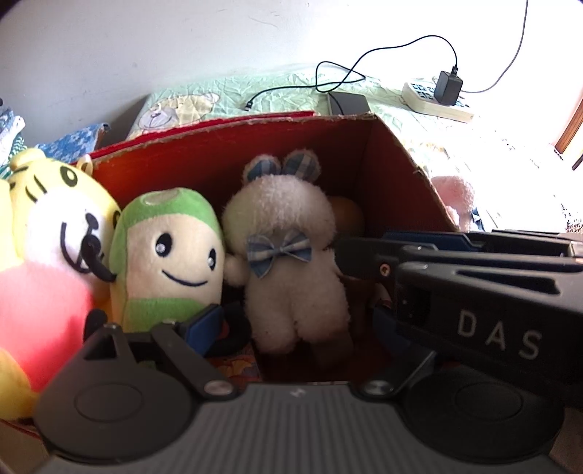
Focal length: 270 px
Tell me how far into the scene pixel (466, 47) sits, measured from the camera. That's 49.5 centimeters.
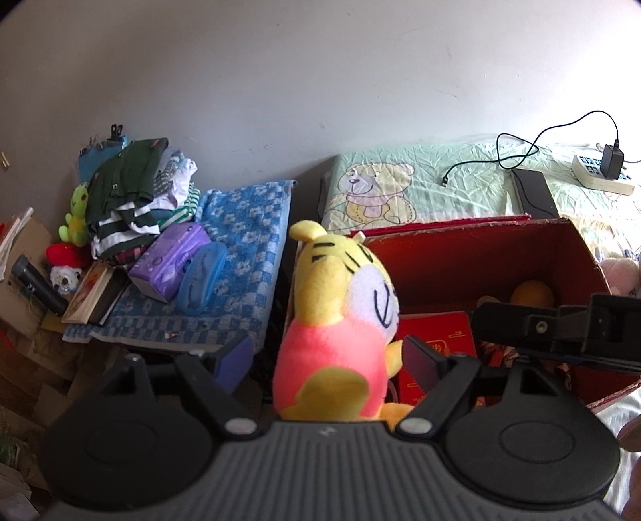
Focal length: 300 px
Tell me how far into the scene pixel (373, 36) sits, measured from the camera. That's 45.9 centimeters.
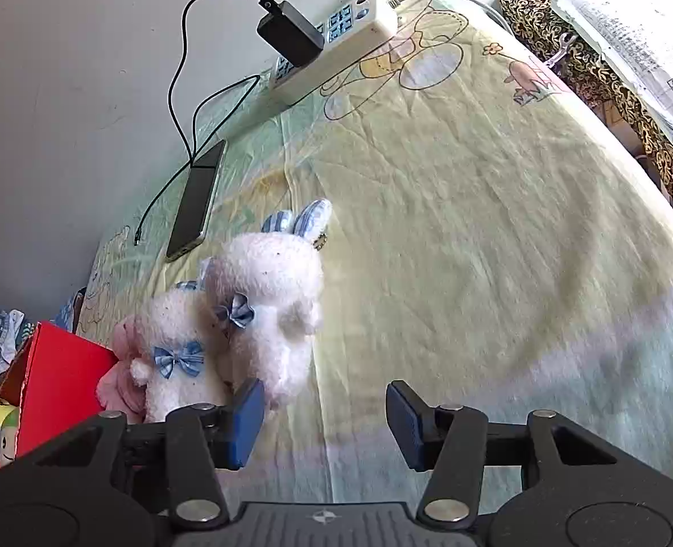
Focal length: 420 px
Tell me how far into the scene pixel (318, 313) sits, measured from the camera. That's 24.4 centimeters.
